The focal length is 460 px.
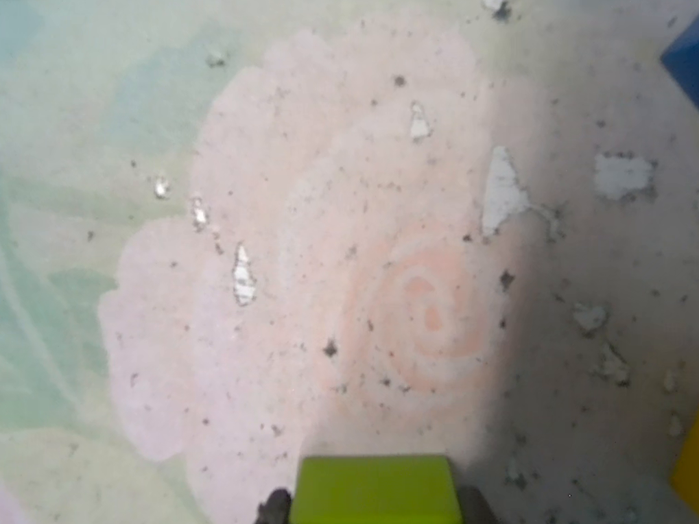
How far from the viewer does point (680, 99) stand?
88 millimetres

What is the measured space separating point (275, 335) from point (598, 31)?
86 millimetres

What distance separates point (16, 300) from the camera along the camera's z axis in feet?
0.324

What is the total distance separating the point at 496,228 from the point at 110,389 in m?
0.087

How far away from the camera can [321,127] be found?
91mm

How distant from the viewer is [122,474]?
105 millimetres

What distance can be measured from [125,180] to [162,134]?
11 mm

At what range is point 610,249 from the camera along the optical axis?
93 mm

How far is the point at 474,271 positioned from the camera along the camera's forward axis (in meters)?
0.095

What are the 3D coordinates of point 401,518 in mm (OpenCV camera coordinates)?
(9, 41, 81)

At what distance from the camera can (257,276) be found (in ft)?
0.317

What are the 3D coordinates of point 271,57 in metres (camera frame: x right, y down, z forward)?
(-0.015, -0.037, 0.089)

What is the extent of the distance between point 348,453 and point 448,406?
0.078 feet

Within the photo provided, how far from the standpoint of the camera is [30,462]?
0.345 feet

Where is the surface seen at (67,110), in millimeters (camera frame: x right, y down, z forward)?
(-55, -28, 92)

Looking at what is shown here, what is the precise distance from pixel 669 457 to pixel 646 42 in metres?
0.082

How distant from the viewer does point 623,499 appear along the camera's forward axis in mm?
102

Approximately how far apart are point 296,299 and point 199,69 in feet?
0.153
